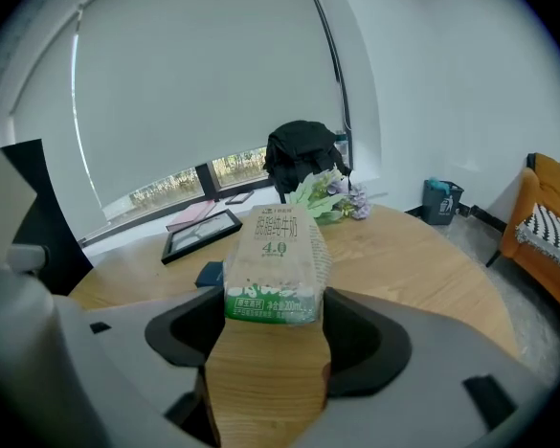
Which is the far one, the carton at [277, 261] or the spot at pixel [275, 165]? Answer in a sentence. The spot at pixel [275, 165] lies farther out.
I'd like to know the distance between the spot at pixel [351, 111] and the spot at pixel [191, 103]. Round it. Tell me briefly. approx 35 in
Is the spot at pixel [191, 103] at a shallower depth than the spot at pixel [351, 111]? yes
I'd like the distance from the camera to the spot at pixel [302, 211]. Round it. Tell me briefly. Maybe 5 in.
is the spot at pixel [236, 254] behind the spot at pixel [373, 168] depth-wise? no
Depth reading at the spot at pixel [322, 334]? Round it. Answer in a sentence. It's 5 in away.
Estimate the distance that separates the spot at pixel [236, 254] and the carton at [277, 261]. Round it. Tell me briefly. Roughly 1 in.
